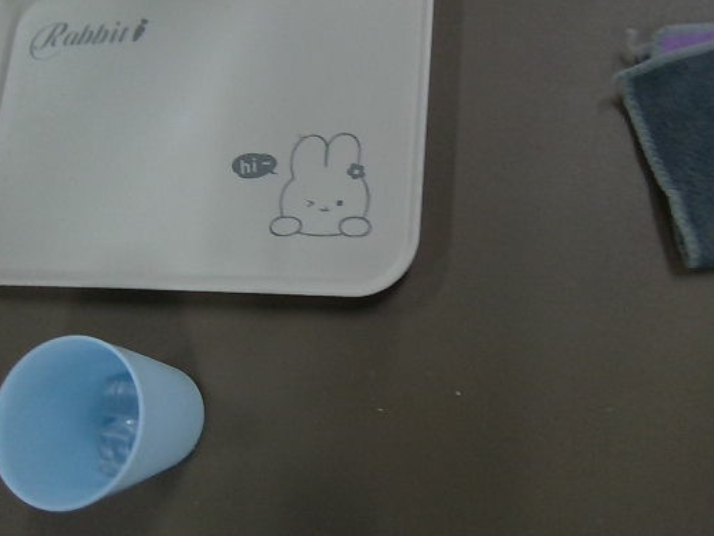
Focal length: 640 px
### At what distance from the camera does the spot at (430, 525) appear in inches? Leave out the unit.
12.6

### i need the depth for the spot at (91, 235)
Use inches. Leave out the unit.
15.6

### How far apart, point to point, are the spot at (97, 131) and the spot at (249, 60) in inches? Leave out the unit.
4.3

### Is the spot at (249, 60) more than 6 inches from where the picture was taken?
yes

